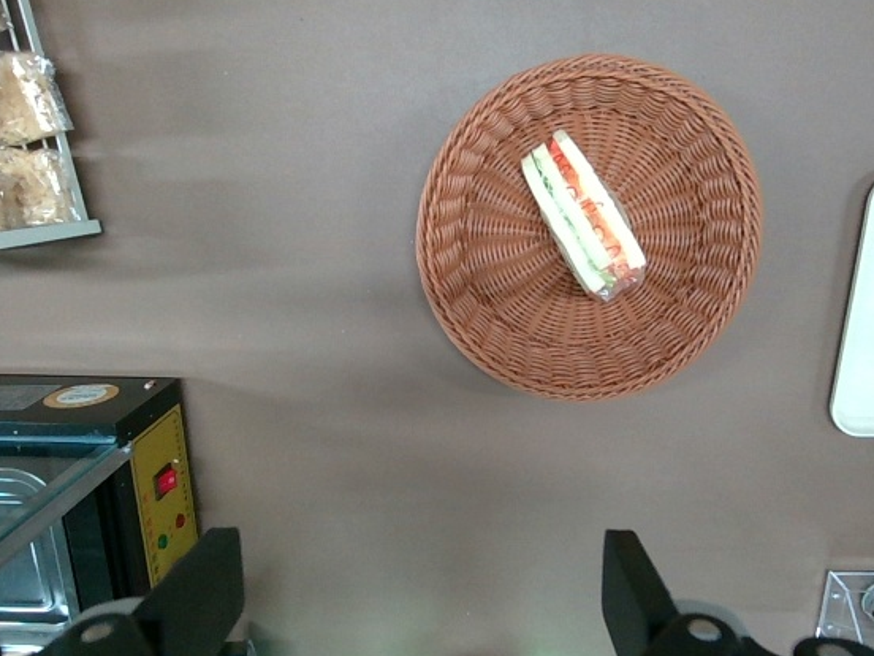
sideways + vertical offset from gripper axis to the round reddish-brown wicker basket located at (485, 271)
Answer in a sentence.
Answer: Shift 26mm right and 49mm up.
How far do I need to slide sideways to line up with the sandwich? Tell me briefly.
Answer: Looks like 101mm right.
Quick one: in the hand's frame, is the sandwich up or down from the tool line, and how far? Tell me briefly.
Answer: Should be 93mm up.
